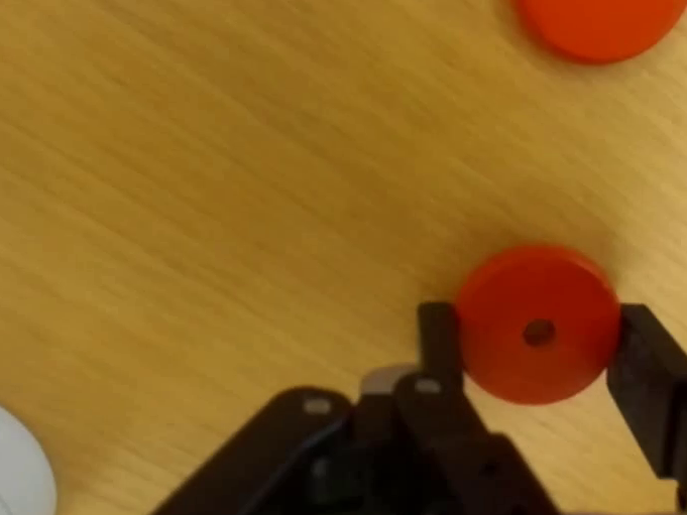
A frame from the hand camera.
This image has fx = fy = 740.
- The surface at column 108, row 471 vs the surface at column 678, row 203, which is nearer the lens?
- the surface at column 678, row 203
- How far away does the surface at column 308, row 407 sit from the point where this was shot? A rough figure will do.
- approximately 117 mm
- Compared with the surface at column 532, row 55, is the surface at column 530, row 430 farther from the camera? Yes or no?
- yes
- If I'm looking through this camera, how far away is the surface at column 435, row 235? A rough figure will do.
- approximately 171 mm
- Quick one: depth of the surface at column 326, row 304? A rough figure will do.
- approximately 177 mm
